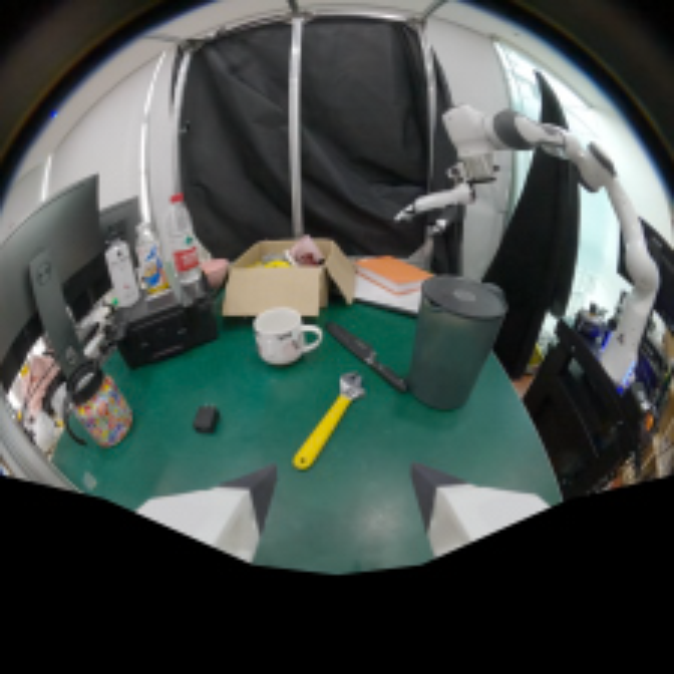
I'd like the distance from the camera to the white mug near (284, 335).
0.452 metres

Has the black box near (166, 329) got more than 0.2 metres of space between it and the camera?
yes

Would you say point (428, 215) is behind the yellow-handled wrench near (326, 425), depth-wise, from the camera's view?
yes

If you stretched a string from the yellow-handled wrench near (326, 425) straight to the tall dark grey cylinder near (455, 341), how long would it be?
0.220 metres

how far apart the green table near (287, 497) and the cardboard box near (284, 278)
0.468 metres

